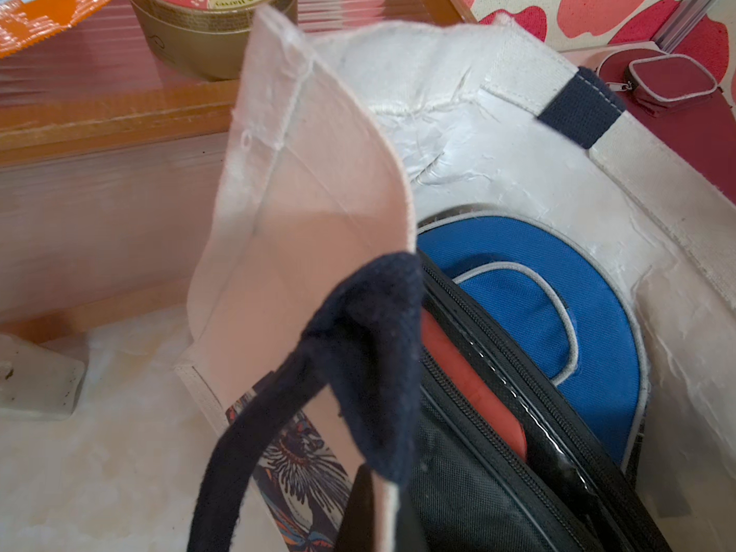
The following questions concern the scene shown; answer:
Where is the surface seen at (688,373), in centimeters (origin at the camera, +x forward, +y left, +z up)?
(17.2, -16.0, -4.6)

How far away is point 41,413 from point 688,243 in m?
0.402

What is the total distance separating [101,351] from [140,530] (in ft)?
0.431

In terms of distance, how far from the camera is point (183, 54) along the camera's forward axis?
0.201 metres

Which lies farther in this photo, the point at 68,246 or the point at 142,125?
the point at 68,246

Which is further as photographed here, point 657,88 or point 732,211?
point 657,88

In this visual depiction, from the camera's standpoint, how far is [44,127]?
0.587 ft

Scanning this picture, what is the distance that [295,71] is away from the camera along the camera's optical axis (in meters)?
0.088

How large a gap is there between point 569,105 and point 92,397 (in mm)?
368

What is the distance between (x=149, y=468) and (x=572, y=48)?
2.546 feet

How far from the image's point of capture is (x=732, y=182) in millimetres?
428

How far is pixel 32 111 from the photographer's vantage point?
7.12 inches

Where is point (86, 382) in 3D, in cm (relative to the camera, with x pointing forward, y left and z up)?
(27.7, 22.2, -7.9)

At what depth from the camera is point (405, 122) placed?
0.503 feet

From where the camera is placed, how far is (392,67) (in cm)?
12.7

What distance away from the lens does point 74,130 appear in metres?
0.185

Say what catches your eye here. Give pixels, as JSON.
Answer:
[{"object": "navy handle", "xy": [364, 363]}]

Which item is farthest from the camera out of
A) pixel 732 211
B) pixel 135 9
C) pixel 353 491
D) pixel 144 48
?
pixel 144 48
